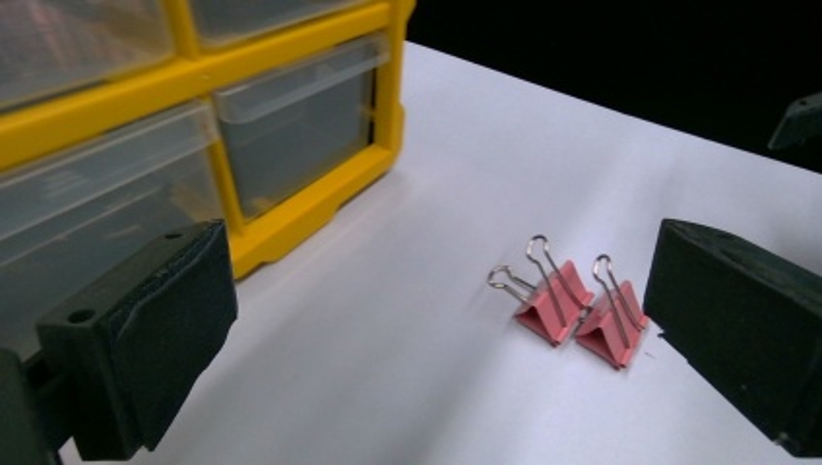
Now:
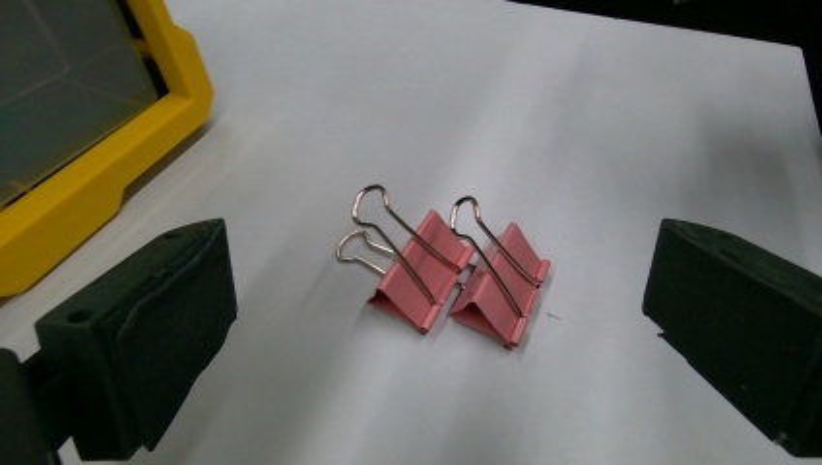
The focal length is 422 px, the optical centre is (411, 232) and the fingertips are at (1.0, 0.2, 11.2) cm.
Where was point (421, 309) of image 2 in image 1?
[556, 327]
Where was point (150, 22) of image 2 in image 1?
[386, 98]
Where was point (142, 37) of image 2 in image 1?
[374, 106]
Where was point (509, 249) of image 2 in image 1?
[625, 298]
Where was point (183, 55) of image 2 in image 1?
[397, 122]
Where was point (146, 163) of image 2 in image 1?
[353, 191]
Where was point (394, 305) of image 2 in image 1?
[540, 320]
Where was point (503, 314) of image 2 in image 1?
[616, 343]
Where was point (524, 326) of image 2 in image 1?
[630, 355]
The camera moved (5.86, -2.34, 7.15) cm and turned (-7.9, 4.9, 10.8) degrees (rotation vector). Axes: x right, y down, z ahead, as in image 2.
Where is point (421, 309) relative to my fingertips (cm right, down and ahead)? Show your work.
In image 1: (556, 327)
Lens distortion: small
With the camera's turn undone = (556, 327) rotated by (7.9, -4.9, -10.8) degrees = (524, 242)
Shift in x = 524 − 421 = 103 px
Pixels from centre = 524 − 411 = 113 px
Depth = (focal length × move right − pixels from centre × move ahead) / shift = (422 × 5.86 − 113 × 7.15) / 103 = (2472.92 − 807.95) / 103 = 1664.97 / 103 = 16.2 cm
Right of the camera = (x − centre x) × depth / focal length = (421 − 411) × 16.2 / 422 = 0.4 cm
Down from the camera = (y − centre y) × depth / focal length = (309 − 232) × 16.2 / 422 = 3.0 cm
From the fingertips = (right, down, depth) − fingertips = (0.4, 3.0, 16.2) − (1.0, 0.2, 11.2) = (-0.6, 2.8, 5.0) cm
Between the fingers? no
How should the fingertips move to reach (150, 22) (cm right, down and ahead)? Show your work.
In image 1: (386, 98)
Lens distortion: small
With the camera's turn undone = (386, 98) rotated by (7.9, -4.9, -10.8) degrees = (315, 40)
Shift in x = 315 − 150 = 165 px
Pixels from centre = 315 − 411 = -96 px
Depth = (focal length × move right − pixels from centre × move ahead) / shift = (422 × 5.86 − (-96) × 7.15) / 165 = (2472.92 − (-686.4)) / 165 = 3159.32 / 165 = 19.1 cm
Right of the camera ≈ -11.9 cm
Down from the camera ≈ -9.6 cm
From the fingertips = (right, down, depth) − fingertips = (-11.9, -9.6, 19.1) − (1.0, 0.2, 11.2) = (-12.9, -9.8, 7.9) cm
Between the fingers? no
